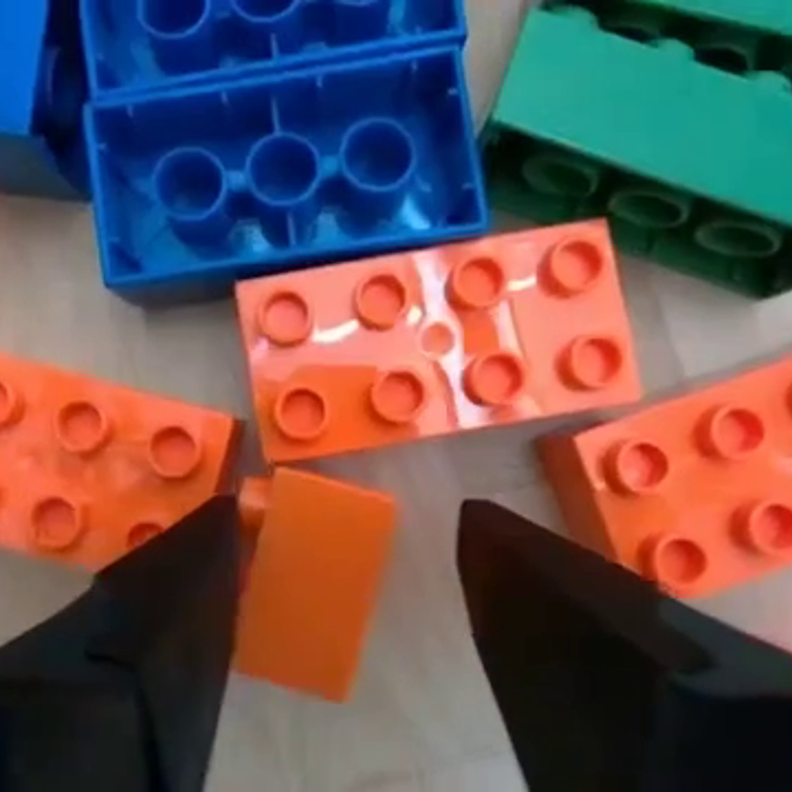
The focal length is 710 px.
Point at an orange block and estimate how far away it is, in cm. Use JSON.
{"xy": [315, 577], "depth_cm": 9.8}
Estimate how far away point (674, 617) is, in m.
0.068
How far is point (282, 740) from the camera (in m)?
0.131
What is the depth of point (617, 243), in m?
0.130
